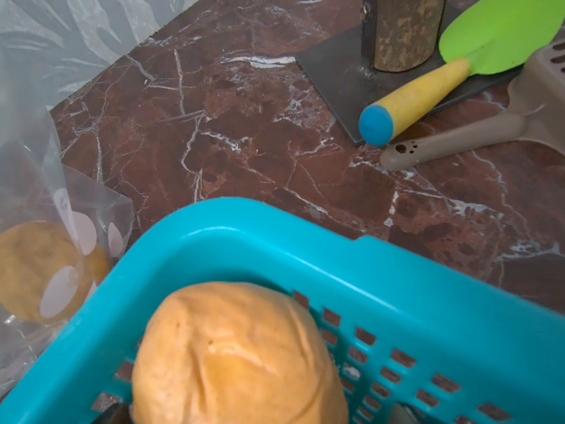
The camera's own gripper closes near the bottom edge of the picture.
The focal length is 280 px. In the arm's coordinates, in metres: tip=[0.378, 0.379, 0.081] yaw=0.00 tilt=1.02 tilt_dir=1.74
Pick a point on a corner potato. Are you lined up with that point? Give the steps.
Corner potato: at (237, 371)
Where the gripper would land if lowered straight down: (258, 416)
Gap right in the image ≈ 0.004 m
Gap up in the image ≈ 0.007 m
Image right, in the arm's axes = (cos(yaw), sin(yaw)) = (cos(0.00), sin(0.00)) = (1.000, 0.000)
Image up, in the arm's axes = (-sin(yaw), cos(yaw)) = (0.000, 1.000)
Move = gap right × image right + gap up × image up = 0.004 × (1.000, 0.000) + 0.007 × (0.000, 1.000) = (0.004, 0.007) m
Goal = tip + move = (0.378, 0.379) + (0.004, 0.007) = (0.382, 0.386) m
Distance to move = √(0.004² + 0.007²) = 0.008 m
Lined up (within 0.02 m)? 0.008 < 0.02, so yes
